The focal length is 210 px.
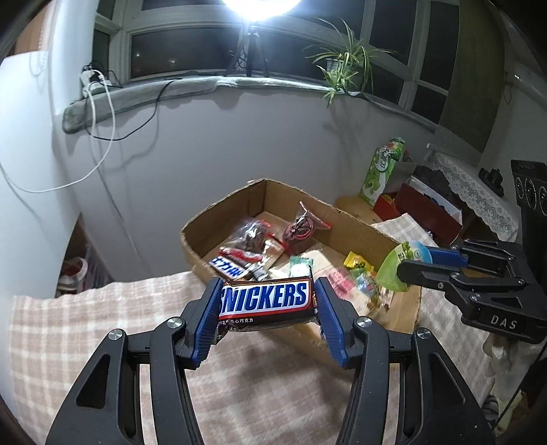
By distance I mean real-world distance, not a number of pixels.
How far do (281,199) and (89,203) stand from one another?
574mm

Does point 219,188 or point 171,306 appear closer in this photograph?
point 171,306

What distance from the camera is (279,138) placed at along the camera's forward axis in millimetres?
571

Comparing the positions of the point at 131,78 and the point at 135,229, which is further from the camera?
the point at 131,78

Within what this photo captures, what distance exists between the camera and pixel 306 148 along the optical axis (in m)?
0.629

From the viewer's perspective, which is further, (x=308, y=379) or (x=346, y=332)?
(x=308, y=379)

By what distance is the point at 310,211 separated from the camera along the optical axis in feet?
0.945

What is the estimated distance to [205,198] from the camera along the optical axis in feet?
2.010

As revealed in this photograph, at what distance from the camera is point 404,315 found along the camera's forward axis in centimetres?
17.6

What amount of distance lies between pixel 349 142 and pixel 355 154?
0.067m

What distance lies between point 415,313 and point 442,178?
1.041m

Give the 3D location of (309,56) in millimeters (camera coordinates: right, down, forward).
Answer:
(133, -569, 521)

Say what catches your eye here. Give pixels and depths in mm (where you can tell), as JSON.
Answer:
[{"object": "green carton", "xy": [379, 171], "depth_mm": 757}, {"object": "cardboard box", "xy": [260, 195], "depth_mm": 310}, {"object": "checked tablecloth", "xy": [85, 318]}]

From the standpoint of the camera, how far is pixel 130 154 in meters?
0.434

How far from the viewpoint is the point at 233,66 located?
44.6cm

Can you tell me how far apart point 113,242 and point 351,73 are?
897 millimetres

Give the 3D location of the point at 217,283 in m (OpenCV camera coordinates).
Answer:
(-0.027, 0.029, 0.103)

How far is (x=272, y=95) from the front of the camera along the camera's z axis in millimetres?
477
